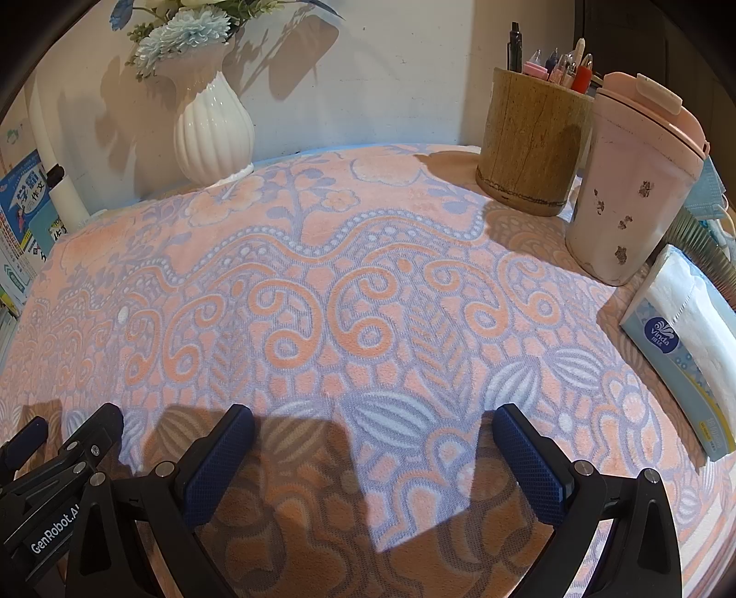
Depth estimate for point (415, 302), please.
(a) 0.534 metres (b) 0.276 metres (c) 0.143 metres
(c) 0.143 metres
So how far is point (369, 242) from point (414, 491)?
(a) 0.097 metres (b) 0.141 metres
(b) 0.141 metres
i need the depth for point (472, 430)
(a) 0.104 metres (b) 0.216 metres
(a) 0.104 metres
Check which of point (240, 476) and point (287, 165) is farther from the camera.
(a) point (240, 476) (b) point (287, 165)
(b) point (287, 165)
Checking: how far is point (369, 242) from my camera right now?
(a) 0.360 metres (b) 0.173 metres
(b) 0.173 metres
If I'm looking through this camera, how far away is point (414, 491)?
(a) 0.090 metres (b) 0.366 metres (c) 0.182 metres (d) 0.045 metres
(a) 0.090 metres
